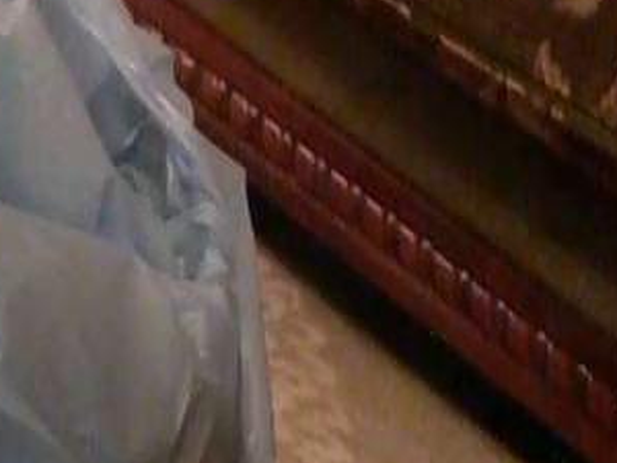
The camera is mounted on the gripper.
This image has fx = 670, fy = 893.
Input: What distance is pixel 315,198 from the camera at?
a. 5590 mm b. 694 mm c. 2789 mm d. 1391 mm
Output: b. 694 mm
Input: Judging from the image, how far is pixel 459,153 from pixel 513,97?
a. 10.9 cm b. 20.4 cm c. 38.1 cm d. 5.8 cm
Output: a. 10.9 cm
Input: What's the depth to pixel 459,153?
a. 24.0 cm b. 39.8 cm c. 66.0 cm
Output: c. 66.0 cm
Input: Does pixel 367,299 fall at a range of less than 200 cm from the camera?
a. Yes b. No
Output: a. Yes
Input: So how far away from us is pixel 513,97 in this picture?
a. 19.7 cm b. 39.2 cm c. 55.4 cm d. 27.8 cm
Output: c. 55.4 cm
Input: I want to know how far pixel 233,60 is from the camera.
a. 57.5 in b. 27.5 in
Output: b. 27.5 in
